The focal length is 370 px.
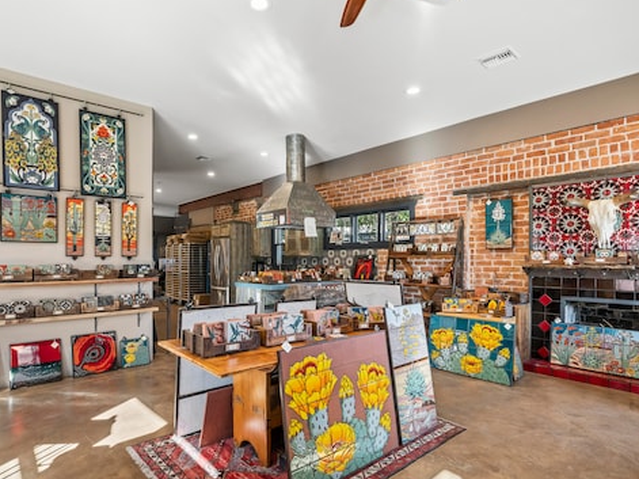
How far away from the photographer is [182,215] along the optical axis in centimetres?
1170

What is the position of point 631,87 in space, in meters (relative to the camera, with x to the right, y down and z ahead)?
(3.10, -1.52, 3.98)

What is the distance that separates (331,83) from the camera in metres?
4.28

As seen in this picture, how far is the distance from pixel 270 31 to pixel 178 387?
306 centimetres

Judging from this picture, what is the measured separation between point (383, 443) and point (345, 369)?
62 cm

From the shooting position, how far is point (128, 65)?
3779mm

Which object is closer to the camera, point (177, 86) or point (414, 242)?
point (177, 86)

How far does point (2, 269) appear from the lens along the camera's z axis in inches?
139

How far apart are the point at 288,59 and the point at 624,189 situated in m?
3.68

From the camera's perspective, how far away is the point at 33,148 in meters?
3.82

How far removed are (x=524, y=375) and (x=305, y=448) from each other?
10.7ft

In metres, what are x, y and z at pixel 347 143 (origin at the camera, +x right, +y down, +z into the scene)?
(0.45, -1.58, 6.17)

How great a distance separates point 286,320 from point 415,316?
3.63 feet

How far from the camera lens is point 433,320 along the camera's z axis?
449cm

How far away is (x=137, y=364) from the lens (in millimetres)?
4348

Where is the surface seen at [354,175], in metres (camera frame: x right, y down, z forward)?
(0.59, -1.11, 6.58)

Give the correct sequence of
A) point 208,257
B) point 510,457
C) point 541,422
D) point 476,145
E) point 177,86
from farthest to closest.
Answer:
point 208,257 > point 476,145 > point 177,86 > point 541,422 > point 510,457

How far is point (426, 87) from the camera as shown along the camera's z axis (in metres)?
4.34

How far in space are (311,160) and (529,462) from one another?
18.8 feet

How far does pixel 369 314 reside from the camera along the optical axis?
2889mm

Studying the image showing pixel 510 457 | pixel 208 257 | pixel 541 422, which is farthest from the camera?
pixel 208 257

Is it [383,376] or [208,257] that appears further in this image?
[208,257]

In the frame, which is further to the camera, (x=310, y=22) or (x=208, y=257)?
(x=208, y=257)
